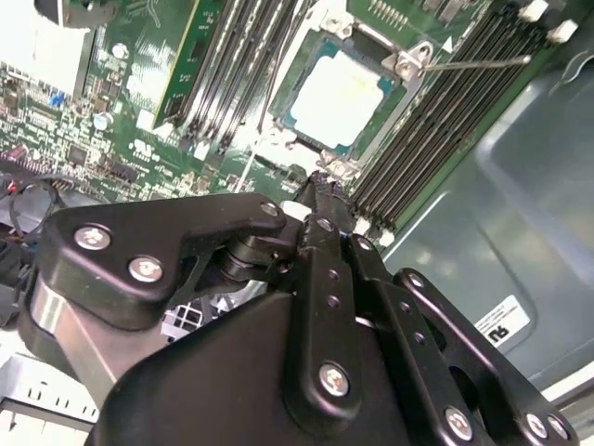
(1) Distance from camera to the spot at (x=305, y=289): does it exceed 5 centimetres? Answer in JSON.
Solution: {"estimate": true}
(2) Distance from camera to the spot at (x=564, y=308) minus distance to the spot at (x=280, y=370): what is it, in cm? Answer in JSON.
Solution: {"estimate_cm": 7}
(3) Along the optical axis, what's the offset from the spot at (x=313, y=218) to the spot at (x=380, y=56), in cm? Answer in JSON.
Solution: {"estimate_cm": 8}
(4) Any idea how far the spot at (x=272, y=279) is from the spot at (x=380, y=56), in cm? Answer in JSON.
Solution: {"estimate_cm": 15}
(5) Is the spot at (x=272, y=279) further away from the camera than the spot at (x=381, y=189)? Answer in JSON.
Solution: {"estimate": false}
